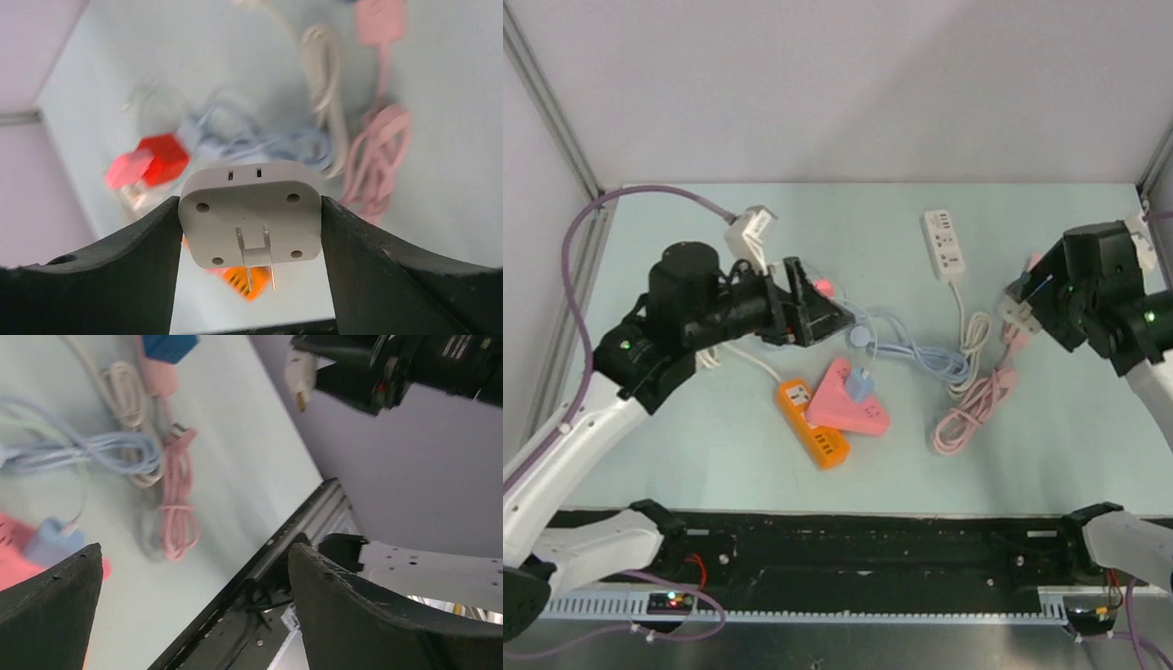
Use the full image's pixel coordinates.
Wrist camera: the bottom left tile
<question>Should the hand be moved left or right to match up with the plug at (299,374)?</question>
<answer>I'd say right.</answer>
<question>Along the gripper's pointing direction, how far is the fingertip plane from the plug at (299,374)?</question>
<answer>Something like 9.4 inches.</answer>
